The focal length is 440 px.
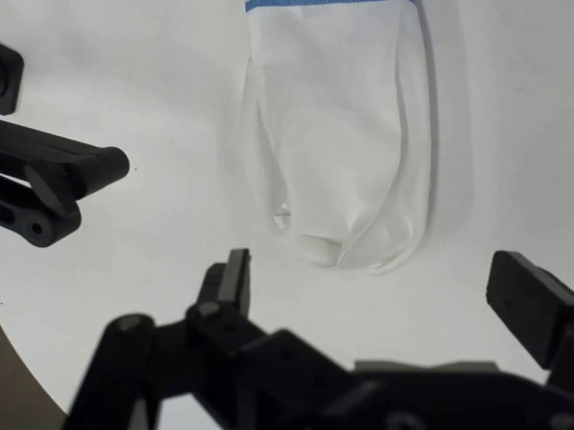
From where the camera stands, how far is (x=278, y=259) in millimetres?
511

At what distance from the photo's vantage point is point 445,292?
482 millimetres

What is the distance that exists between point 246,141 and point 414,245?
0.212 m

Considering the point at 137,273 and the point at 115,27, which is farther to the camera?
the point at 137,273

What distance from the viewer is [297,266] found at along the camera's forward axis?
0.509 m

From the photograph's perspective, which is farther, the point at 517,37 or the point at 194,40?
the point at 194,40

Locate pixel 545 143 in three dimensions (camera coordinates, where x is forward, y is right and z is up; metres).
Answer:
(0.411, 0.241, 0.067)

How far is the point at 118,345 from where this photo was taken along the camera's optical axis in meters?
0.100

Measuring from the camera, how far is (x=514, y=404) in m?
0.088

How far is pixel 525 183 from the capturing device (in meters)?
0.426

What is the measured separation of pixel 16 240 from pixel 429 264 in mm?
522

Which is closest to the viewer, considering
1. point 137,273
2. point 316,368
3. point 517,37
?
point 316,368

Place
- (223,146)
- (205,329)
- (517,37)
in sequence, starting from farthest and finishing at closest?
(223,146), (517,37), (205,329)

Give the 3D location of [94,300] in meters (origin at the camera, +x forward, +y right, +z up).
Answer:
(0.589, -0.258, -0.115)

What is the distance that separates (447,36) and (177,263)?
0.386 m

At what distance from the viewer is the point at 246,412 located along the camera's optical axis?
0.100 m

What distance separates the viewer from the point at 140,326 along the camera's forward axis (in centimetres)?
10.6

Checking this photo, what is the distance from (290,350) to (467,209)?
0.398 meters

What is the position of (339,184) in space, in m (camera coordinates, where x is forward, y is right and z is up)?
(0.465, 0.055, 0.032)

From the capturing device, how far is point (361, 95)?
1.410 feet

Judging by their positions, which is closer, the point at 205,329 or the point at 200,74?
the point at 205,329

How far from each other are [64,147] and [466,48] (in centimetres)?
34.4

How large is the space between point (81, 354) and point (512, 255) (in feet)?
2.063
